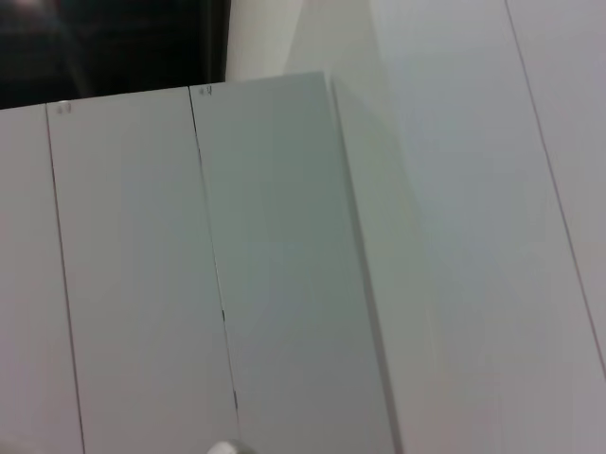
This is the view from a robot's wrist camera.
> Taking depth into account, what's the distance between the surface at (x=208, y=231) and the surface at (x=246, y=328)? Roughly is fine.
0.3 m
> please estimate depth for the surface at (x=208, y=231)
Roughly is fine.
1.5 m
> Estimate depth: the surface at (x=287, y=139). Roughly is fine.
1.5 m
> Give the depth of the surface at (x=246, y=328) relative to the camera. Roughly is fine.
1.4 m
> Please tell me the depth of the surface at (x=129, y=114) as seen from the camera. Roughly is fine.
1.5 m
